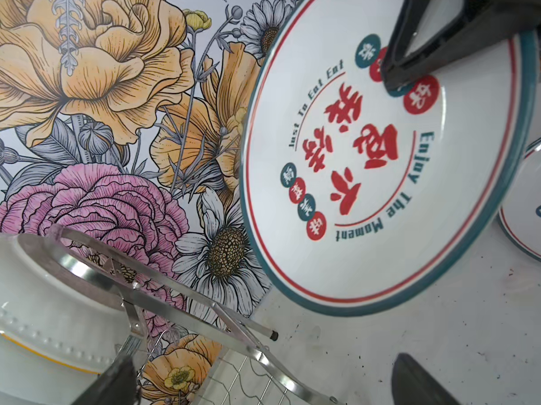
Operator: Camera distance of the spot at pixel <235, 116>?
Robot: 22.7 inches
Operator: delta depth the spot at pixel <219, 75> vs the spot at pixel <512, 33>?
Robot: 17.3 inches
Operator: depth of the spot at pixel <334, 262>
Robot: 7.3 inches
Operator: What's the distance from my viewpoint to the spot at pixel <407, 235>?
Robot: 5.9 inches
